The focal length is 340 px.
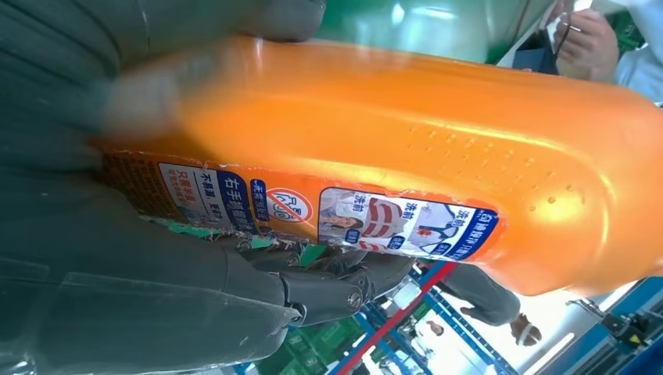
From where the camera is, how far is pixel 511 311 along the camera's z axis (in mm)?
2447

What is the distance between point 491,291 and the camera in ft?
8.114

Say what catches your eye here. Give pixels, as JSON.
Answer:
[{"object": "bottle", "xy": [438, 148]}]
